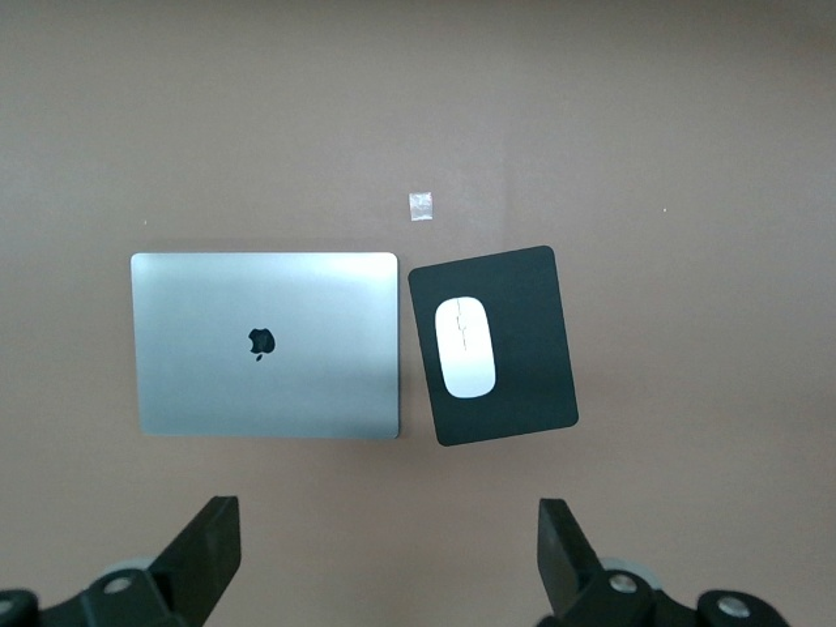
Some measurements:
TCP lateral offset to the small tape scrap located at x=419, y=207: Right: 0.007 m.
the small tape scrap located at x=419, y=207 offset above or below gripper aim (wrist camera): Up: 0.150 m.
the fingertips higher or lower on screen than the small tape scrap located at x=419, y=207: Lower.
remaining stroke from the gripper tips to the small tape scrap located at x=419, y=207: 0.404 m.
